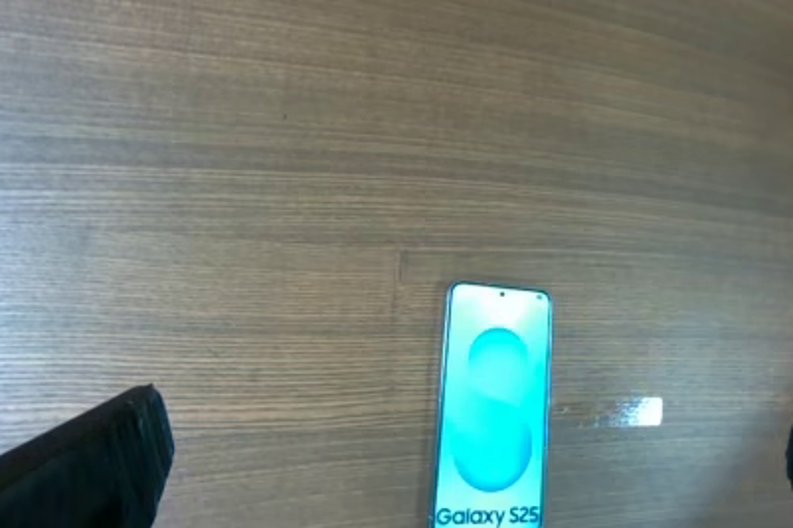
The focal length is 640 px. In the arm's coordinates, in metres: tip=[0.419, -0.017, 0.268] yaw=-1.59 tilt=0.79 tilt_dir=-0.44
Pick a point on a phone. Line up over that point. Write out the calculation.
Phone: pixel (495, 378)
Where the gripper would land: (288, 375)
Gap right in the picture ~ 0.119 m
Gap up in the picture ~ -0.001 m
Picture right, in the arm's axes = (cos(yaw), sin(yaw)) = (cos(-1.59), sin(-1.59)) = (-0.019, -1.000)
Picture up, in the arm's axes = (-sin(yaw), cos(yaw)) = (1.000, -0.019)
Move = gap right * picture right + gap up * picture up = 0.119 * (-0.019, -1.000) + (-0.001) * (1.000, -0.019) = (-0.003, -0.119) m
Goal = tip + move = (0.419, -0.017) + (-0.003, -0.119) = (0.416, -0.136) m
Distance to move = sqrt((-0.003)**2 + (-0.119)**2) = 0.119 m
Lined up before moving (within 0.02 m)? 0.119 >= 0.02, so no
